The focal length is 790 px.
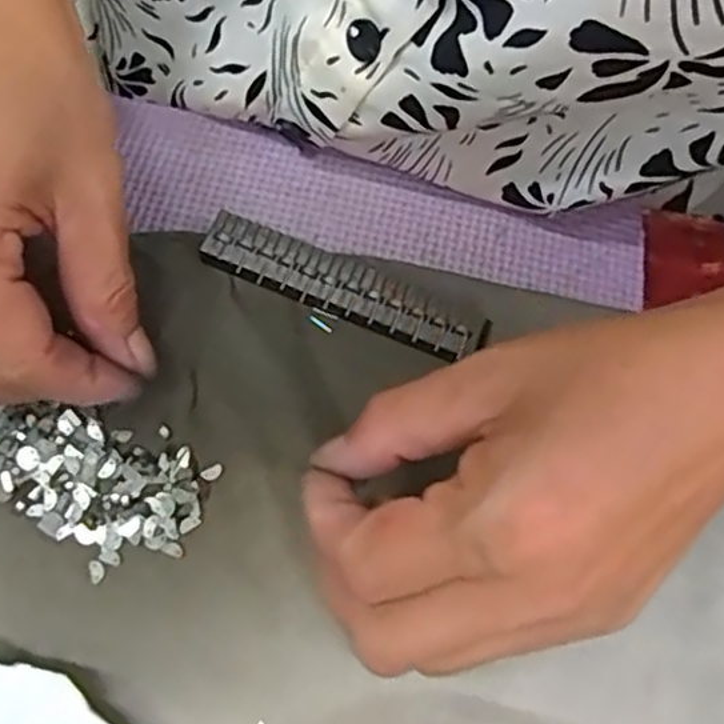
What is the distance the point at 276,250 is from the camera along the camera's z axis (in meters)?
0.27

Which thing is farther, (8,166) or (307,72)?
(307,72)

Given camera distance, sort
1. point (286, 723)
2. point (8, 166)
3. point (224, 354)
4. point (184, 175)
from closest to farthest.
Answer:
1. point (8, 166)
2. point (286, 723)
3. point (224, 354)
4. point (184, 175)

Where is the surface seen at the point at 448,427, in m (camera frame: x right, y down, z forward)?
(0.022, 0.016, 0.204)

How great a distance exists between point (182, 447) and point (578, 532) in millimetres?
128

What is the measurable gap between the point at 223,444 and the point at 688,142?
0.17 metres

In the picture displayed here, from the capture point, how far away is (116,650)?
233 mm

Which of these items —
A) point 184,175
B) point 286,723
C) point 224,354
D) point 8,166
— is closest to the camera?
point 8,166

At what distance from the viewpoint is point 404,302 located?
0.27 meters

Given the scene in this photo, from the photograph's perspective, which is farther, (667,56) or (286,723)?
(286,723)

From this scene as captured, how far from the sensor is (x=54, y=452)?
24.2 cm

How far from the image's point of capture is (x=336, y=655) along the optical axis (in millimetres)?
236

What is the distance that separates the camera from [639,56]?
0.19 m

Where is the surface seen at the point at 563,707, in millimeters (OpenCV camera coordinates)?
(56, 96, 234)

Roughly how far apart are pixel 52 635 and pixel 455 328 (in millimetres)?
152

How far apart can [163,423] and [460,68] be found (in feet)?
0.46

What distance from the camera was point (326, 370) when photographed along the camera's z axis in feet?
0.87

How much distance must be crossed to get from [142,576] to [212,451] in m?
0.04

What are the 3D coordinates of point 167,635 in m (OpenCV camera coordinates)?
(-0.056, 0.078, 0.236)

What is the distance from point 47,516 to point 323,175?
152 mm

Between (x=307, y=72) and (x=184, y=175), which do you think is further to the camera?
(x=184, y=175)

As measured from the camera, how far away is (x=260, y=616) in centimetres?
23.9

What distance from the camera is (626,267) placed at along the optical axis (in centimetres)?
29.8
